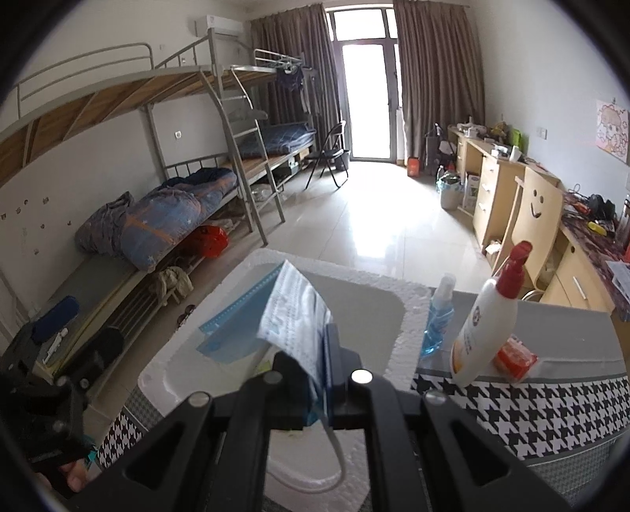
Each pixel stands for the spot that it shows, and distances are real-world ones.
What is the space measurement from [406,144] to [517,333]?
3366 millimetres

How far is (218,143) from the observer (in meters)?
2.671

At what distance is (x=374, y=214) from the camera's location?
2169 mm

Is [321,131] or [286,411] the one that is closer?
[286,411]

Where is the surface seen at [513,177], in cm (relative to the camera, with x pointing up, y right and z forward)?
(59.4, 129.4, 109.4)

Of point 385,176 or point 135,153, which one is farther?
point 385,176

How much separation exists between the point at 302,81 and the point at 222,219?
2.160 meters

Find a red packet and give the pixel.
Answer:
[516,358]

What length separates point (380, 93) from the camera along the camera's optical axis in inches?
107.44

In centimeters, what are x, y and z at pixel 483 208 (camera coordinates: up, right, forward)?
(45.8, 129.2, 148.3)

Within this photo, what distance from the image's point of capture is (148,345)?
1.198m

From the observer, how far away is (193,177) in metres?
1.677

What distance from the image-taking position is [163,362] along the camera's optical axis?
14.7cm

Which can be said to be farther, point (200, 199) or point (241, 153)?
point (241, 153)

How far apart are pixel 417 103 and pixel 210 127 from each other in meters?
2.740

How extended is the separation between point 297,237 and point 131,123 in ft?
6.566

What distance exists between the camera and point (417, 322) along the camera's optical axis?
0.502 feet

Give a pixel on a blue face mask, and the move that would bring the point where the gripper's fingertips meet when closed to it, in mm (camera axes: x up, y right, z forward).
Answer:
(291,319), offset (16, -10, -33)

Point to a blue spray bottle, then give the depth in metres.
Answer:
[437,315], 0.250 metres

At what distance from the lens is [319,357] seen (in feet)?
0.309
